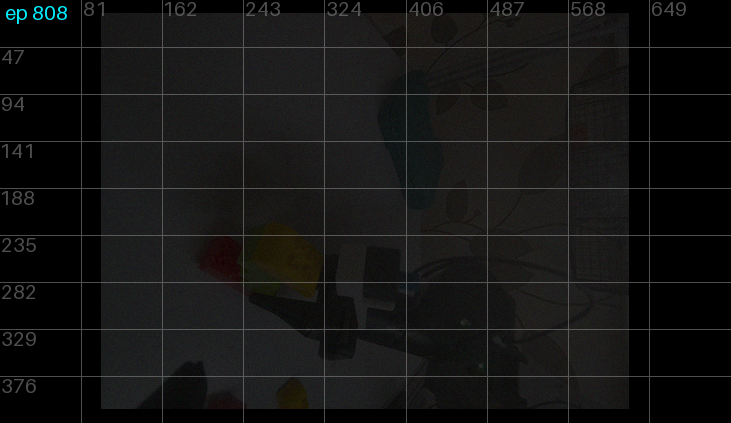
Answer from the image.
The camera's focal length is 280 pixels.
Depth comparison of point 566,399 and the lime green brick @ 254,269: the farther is point 566,399.
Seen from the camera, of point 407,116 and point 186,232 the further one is point 407,116.
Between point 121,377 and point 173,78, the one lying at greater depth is point 173,78.
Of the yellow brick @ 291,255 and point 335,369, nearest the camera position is the yellow brick @ 291,255.
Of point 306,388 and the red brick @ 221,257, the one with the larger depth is point 306,388.
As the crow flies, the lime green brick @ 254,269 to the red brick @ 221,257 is 0.039 m.
